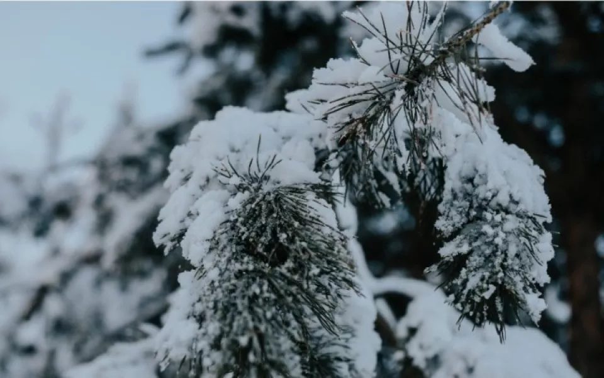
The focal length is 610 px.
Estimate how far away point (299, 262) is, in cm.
47.3
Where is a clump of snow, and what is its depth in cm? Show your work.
Position in the image: (504, 48)
Opposite edges: (480, 31), (529, 67)
Apparent size = √((529 - 480)² + (67 - 31)²) = 61 px
True size ≈ 5.0 cm
Depth = focal length × true size / apparent size = 610 × 5.0 / 61 = 50.0 cm
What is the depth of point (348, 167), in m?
0.605
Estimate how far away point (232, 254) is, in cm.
47.1
